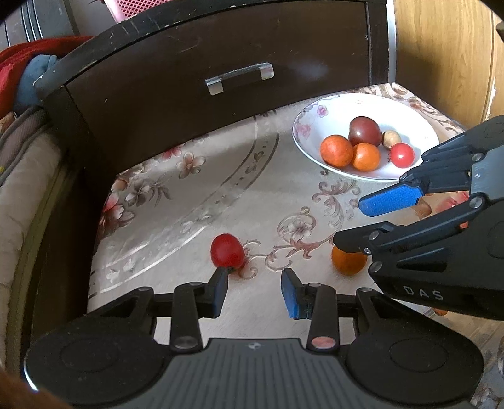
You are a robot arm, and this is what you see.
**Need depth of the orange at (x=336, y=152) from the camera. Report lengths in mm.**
~215 mm

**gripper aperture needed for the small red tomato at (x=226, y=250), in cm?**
~2.9 cm

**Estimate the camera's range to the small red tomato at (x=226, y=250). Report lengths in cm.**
~19.5 cm

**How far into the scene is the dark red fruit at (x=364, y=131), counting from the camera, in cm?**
~22.7 cm

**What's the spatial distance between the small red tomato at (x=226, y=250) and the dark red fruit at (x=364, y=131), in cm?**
~19.5 cm

